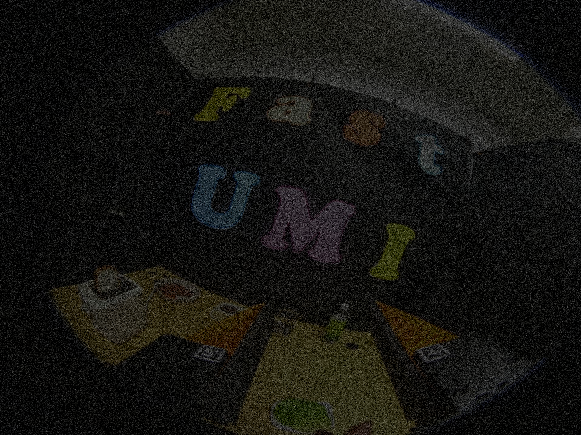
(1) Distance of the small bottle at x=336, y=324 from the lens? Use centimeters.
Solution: Maybe 56.5 centimetres.
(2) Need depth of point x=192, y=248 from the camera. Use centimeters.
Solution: About 89.1 centimetres from the camera.
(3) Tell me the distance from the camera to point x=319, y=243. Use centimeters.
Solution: Estimated at 82.1 centimetres.
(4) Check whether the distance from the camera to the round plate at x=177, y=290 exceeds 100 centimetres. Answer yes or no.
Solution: No
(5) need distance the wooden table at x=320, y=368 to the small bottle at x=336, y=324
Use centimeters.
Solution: That's roughly 19.2 centimetres.
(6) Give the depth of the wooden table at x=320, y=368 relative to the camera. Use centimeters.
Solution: Somewhere near 41.8 centimetres.
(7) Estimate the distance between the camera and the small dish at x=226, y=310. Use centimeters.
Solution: The camera is 66.3 centimetres from the small dish at x=226, y=310.
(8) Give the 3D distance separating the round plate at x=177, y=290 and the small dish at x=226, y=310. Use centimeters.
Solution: About 23.7 centimetres.
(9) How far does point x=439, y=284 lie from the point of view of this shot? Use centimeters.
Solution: Its depth is about 71.7 centimetres.
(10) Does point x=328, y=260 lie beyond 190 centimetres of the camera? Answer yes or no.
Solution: No
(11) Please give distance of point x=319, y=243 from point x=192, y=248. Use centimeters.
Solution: I'd say 61.2 centimetres.
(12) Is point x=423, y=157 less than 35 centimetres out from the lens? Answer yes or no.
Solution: No
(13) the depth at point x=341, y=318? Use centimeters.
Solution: Roughly 56.8 centimetres from the viewpoint.
